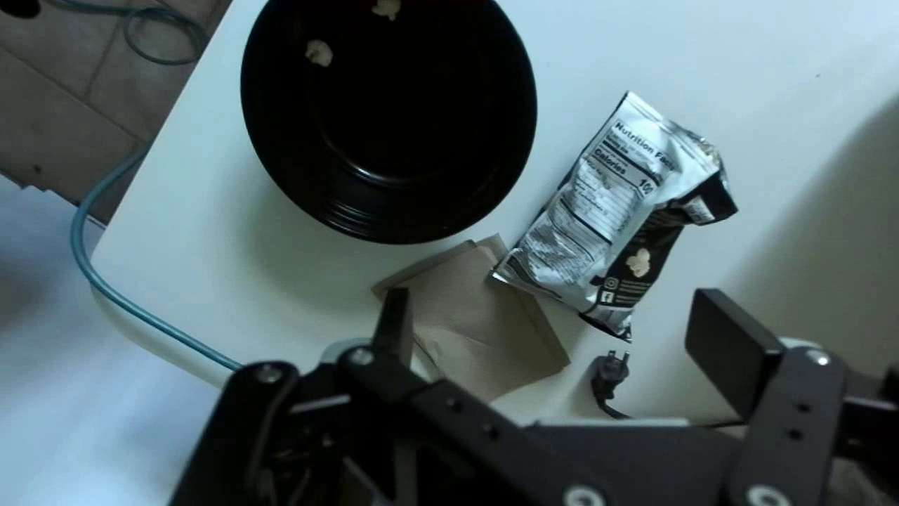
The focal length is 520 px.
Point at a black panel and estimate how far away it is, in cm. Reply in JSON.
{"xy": [657, 246], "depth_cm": 36.5}
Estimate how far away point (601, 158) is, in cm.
34.3
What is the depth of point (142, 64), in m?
1.117
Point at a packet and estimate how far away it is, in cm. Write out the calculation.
Location: (590, 204)
Endpoints: (565, 305), (695, 133)
Size in the image = sqrt((695 - 565)^2 + (305 - 133)^2) = 216 px
Physical size: about 15.1 cm
Distance = focal length * physical size / size in the image = 520 * 15.1 / 216 = 36.4 cm
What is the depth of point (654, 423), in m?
0.099
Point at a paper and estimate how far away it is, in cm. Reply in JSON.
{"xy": [484, 322], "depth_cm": 46.4}
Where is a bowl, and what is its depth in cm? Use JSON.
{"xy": [421, 106], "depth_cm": 36.2}
